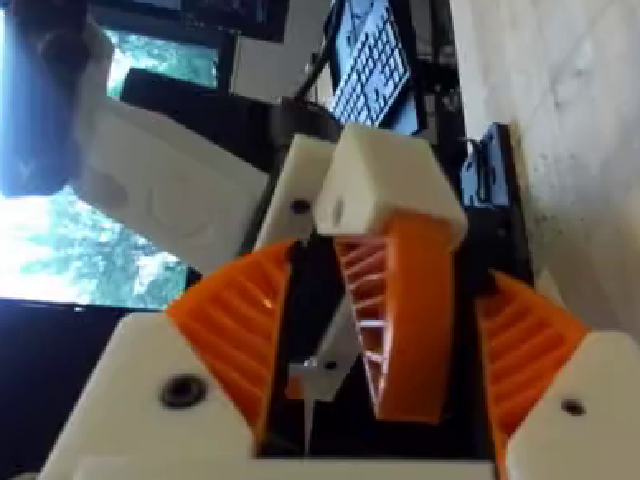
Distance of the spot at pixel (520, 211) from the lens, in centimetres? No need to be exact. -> About 41 cm from the camera.
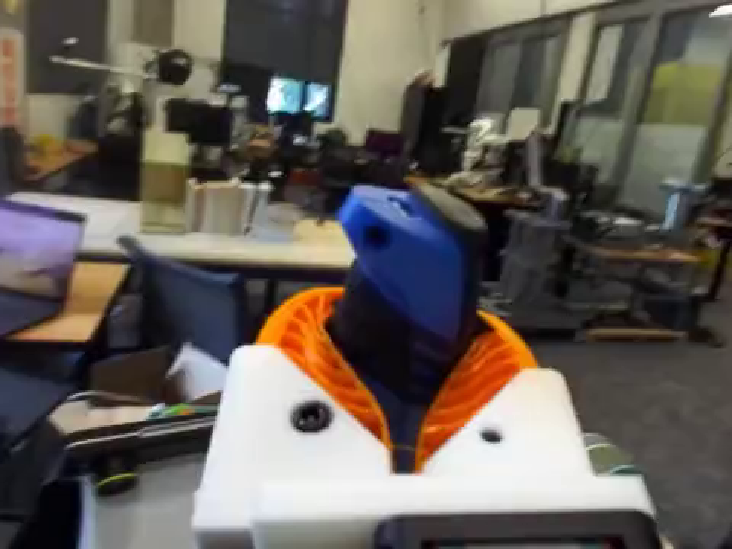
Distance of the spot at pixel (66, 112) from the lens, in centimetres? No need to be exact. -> About 540 cm from the camera.
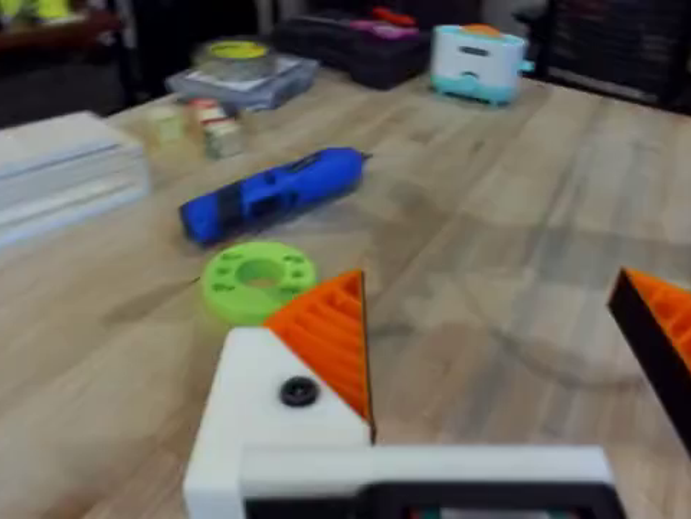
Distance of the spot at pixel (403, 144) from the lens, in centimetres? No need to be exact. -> About 67 cm from the camera.
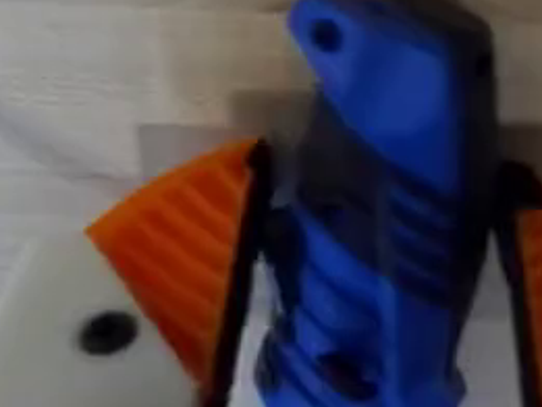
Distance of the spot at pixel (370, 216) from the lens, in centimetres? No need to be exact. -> About 18 cm from the camera.
